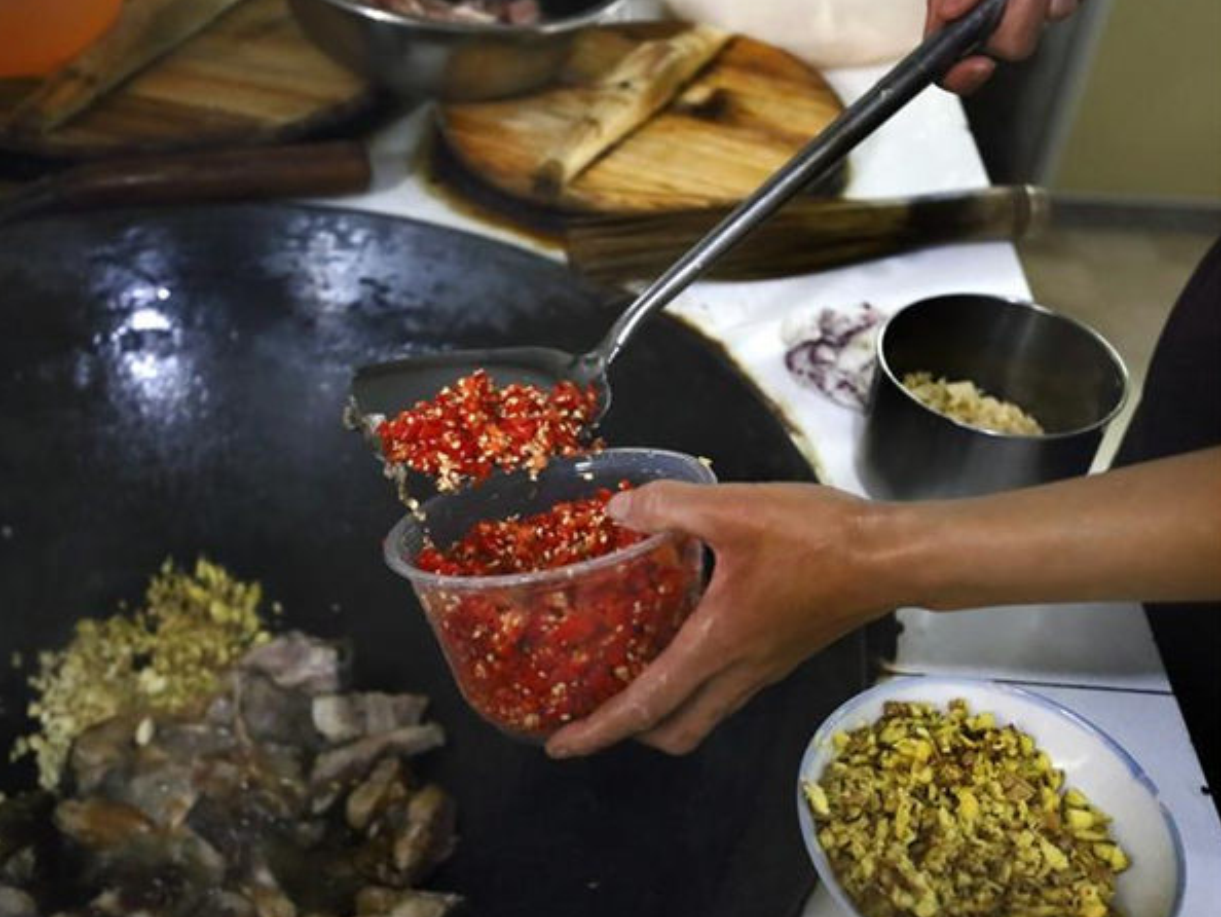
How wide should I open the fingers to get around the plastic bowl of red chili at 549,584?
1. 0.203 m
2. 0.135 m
2.
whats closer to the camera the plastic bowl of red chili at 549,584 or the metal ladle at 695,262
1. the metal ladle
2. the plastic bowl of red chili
2.
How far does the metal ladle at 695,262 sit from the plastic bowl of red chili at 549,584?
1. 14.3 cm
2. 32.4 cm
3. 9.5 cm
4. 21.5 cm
4.
